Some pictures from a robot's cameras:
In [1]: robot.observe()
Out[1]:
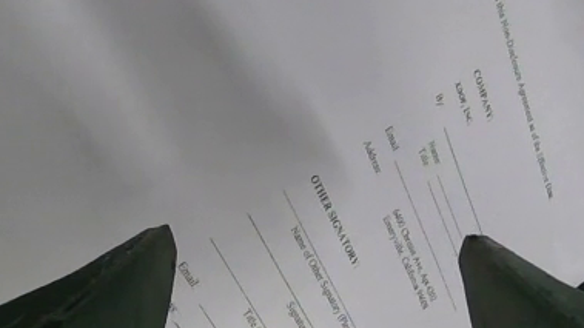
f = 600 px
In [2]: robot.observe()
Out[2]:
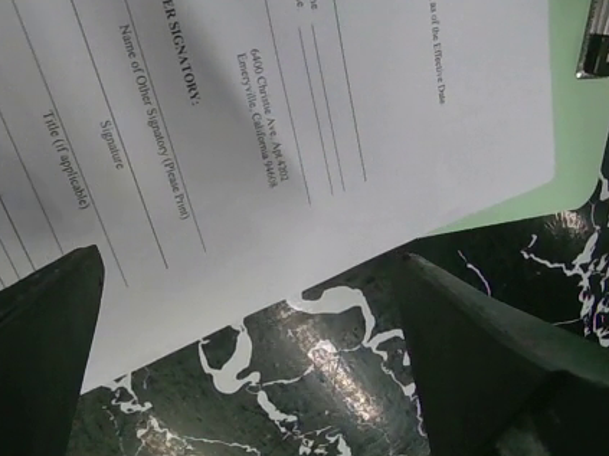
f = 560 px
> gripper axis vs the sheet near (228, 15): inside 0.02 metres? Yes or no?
no
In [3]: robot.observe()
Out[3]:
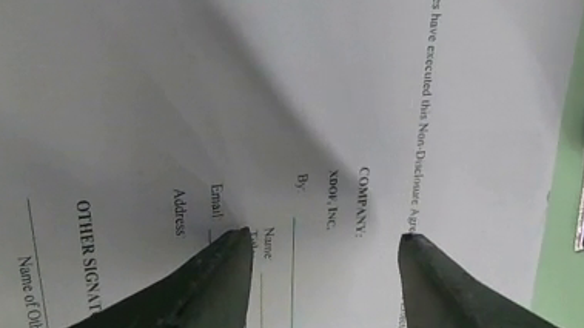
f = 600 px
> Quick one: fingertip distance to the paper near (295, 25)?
0.054 metres
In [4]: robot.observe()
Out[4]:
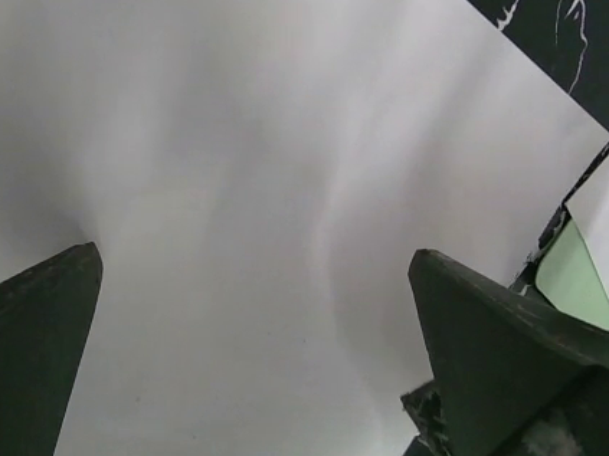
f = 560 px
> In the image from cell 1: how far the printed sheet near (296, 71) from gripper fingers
0.056 metres
